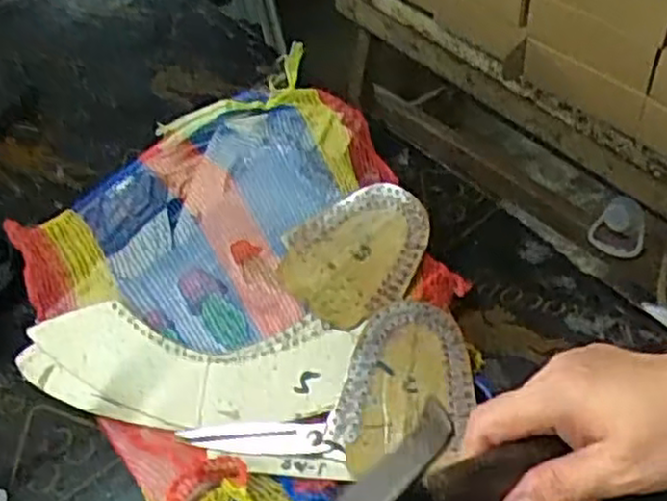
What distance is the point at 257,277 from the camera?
49.9cm

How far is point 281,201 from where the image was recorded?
52.2 centimetres

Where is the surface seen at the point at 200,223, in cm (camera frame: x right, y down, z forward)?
(-9.4, -1.9, 53.9)

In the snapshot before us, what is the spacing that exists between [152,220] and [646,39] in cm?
69.3

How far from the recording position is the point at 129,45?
0.824 m

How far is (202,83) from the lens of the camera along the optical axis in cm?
73.8

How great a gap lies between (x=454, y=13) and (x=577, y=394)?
102.6 centimetres

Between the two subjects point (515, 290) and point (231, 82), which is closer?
point (515, 290)

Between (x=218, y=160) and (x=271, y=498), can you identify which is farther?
(x=218, y=160)

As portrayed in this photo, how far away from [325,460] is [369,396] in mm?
45

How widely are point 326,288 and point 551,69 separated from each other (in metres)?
0.749

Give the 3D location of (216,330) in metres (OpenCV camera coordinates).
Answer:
(-0.075, 0.051, 0.487)

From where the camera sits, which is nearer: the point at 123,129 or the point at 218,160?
the point at 218,160

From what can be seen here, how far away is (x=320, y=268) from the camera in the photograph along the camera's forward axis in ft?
1.627

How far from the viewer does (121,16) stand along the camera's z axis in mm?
866

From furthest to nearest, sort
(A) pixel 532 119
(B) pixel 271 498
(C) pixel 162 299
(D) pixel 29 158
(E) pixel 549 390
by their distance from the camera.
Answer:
(A) pixel 532 119, (D) pixel 29 158, (C) pixel 162 299, (B) pixel 271 498, (E) pixel 549 390

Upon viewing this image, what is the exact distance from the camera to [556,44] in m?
1.063

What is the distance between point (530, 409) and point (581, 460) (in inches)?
1.13

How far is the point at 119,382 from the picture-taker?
0.483 meters

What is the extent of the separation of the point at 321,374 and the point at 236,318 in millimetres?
68

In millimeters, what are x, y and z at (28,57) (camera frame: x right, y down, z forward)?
(-302, -191, 759)

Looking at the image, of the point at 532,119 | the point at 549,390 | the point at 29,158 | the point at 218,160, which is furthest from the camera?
the point at 532,119

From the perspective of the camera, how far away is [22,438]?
1.590ft
